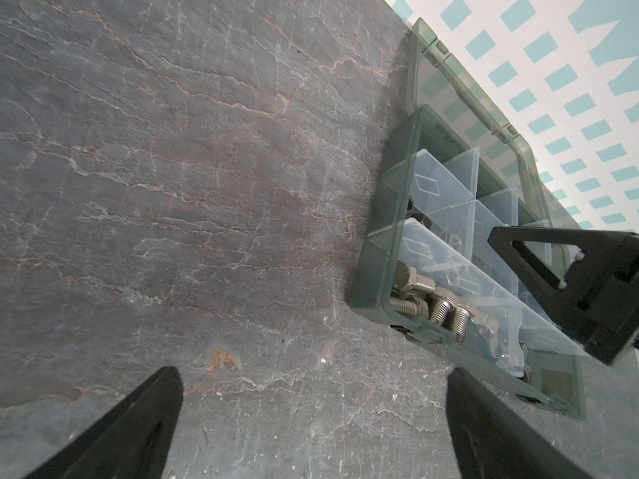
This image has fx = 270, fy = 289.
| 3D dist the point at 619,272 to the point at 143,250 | 28.9 cm |
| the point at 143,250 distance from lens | 15.5 cm |
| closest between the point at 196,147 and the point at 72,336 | the point at 72,336 |
